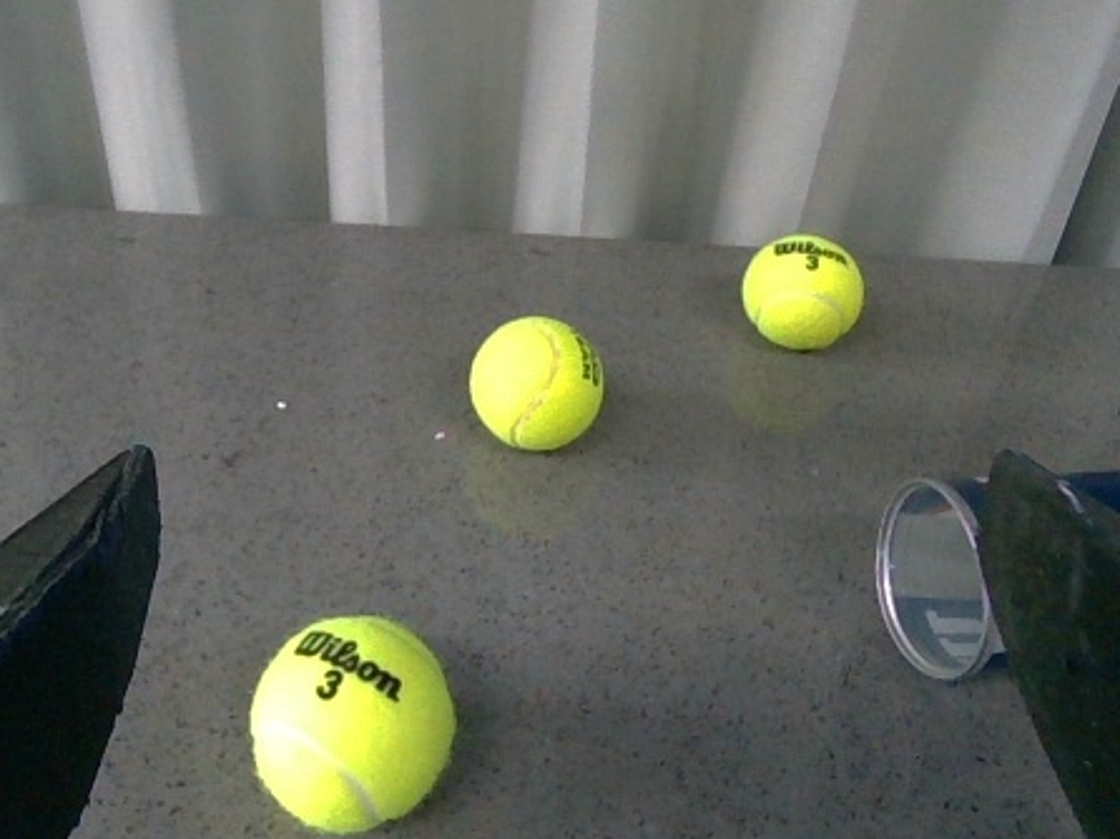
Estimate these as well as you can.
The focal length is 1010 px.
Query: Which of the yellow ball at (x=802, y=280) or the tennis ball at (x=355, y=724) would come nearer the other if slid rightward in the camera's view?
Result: the tennis ball
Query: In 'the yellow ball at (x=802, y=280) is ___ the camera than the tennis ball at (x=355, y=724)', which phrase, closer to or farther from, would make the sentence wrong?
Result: closer to
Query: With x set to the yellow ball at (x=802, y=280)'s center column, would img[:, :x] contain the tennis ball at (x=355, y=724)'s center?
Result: yes
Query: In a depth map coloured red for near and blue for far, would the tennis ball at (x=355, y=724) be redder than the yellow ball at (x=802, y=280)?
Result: yes
